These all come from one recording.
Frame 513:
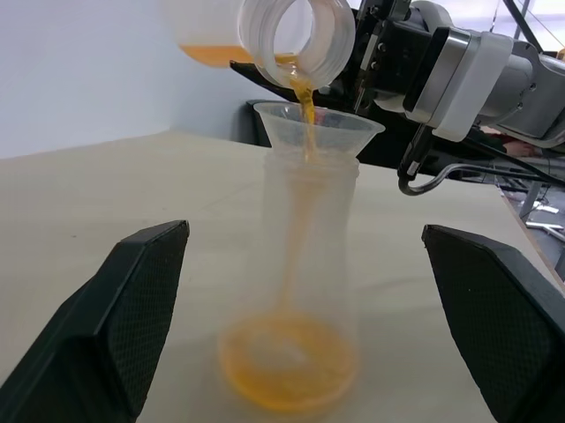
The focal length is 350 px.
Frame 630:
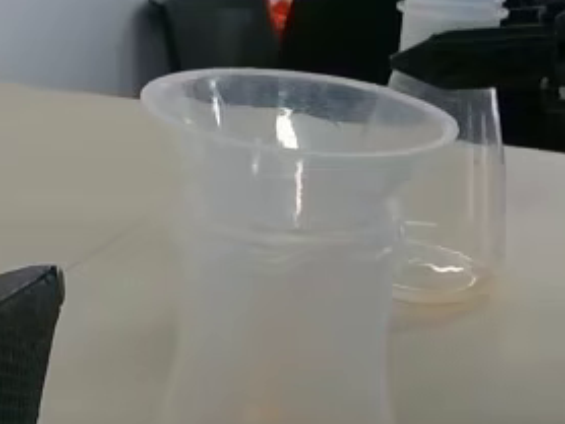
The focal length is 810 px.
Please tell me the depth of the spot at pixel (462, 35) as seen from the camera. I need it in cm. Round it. 33
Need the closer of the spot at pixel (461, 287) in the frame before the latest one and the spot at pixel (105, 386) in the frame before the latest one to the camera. spot at pixel (105, 386) in the frame before the latest one
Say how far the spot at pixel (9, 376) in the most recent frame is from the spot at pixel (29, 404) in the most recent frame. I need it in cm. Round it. 1
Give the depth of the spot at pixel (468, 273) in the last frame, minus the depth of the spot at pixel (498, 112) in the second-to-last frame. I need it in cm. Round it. 20
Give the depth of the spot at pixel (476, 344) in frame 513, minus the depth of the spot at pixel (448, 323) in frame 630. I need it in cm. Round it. -30
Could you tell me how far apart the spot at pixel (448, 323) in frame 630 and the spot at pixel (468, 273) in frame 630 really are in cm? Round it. 3
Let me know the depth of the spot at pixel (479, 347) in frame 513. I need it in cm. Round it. 7
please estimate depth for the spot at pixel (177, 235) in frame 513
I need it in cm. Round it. 9
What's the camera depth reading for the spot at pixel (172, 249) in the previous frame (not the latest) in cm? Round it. 9
